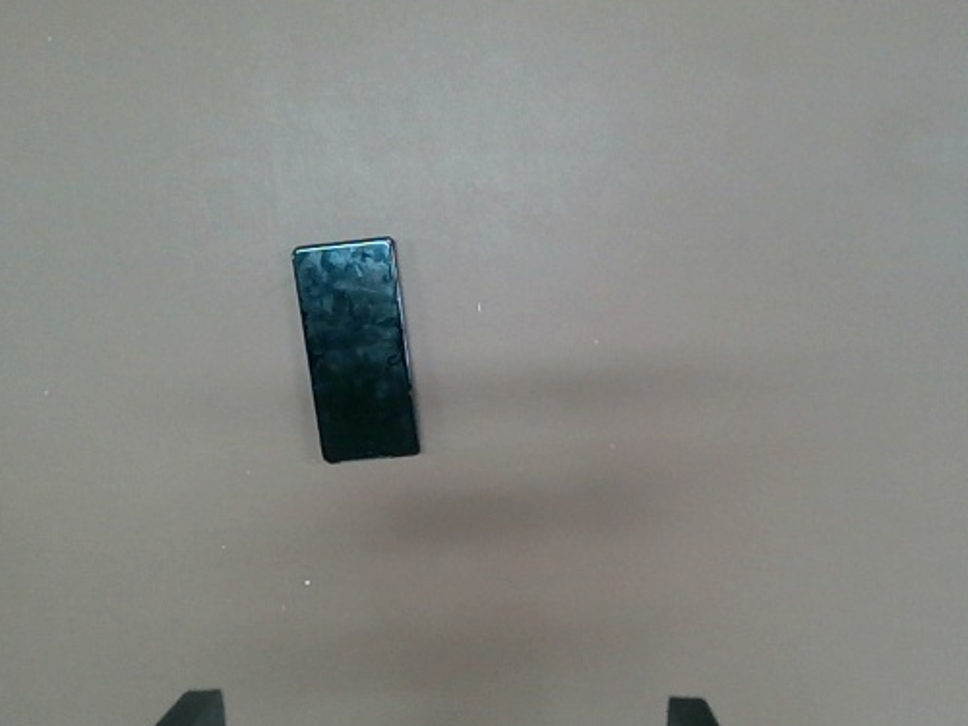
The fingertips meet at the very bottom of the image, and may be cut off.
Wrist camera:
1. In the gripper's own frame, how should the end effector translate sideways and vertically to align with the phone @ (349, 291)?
9.4 cm to the left and 12.2 cm up.
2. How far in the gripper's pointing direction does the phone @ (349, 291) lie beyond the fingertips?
38.4 cm.
